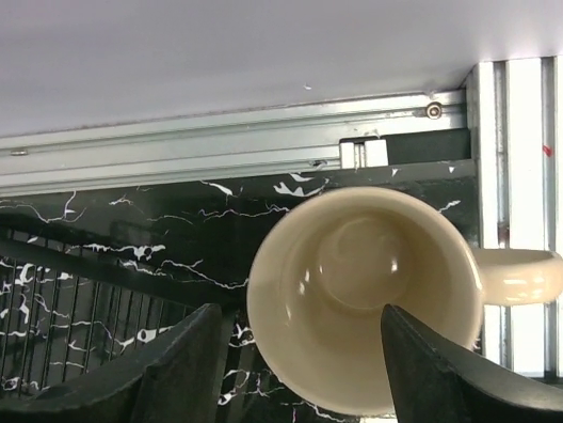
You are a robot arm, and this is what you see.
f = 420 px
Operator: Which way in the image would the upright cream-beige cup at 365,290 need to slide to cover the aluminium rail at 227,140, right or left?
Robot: Left
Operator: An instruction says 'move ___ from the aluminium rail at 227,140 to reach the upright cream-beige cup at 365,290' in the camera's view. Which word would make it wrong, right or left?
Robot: Left
